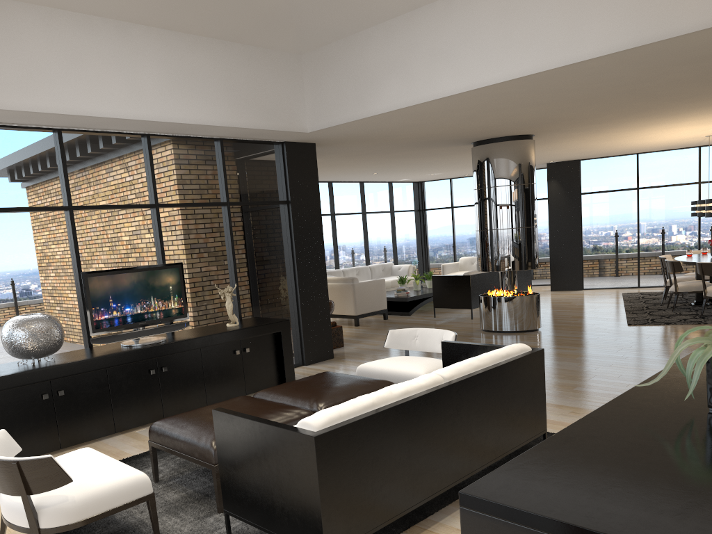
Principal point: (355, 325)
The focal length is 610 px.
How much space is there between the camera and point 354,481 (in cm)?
283

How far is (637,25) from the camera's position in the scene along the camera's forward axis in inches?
170

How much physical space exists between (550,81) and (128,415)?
4.67 meters

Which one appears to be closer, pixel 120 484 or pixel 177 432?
pixel 120 484

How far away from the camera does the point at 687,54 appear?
4.67m

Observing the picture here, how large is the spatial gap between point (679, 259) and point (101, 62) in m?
8.71

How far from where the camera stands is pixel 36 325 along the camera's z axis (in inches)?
193

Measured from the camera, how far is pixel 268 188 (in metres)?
7.27

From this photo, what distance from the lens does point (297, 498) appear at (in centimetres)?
280

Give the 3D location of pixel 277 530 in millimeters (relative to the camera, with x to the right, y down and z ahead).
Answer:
(-376, 986, 2952)

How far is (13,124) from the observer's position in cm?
527

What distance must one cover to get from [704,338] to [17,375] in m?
4.70

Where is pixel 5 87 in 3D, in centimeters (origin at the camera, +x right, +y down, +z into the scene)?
(-267, -181, 468)

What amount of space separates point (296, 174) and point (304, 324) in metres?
1.82

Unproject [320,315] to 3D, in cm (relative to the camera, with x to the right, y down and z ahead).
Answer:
(-46, -13, 783)

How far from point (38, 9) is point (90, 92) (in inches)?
26.7

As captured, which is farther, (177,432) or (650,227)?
(650,227)

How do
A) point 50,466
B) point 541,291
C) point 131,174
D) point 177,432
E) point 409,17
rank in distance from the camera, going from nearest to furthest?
point 50,466 → point 177,432 → point 409,17 → point 131,174 → point 541,291

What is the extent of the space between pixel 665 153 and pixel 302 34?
8.98 m

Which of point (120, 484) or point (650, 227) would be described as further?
point (650, 227)

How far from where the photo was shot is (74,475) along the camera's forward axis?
10.6ft

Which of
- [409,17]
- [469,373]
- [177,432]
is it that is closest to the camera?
[469,373]

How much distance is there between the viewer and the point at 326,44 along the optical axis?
6.41 m
